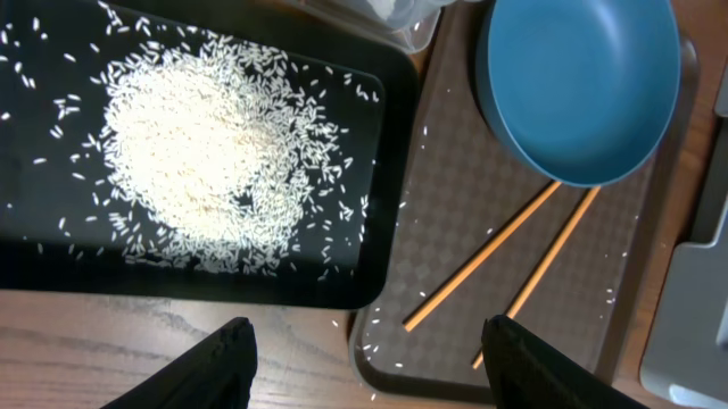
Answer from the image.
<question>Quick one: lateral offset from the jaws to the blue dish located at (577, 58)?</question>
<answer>20.0 centimetres to the right.</answer>
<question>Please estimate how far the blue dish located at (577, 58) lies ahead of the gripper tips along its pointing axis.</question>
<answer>Approximately 30.3 centimetres.</answer>
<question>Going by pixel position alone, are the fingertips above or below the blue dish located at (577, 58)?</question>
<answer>Below.</answer>
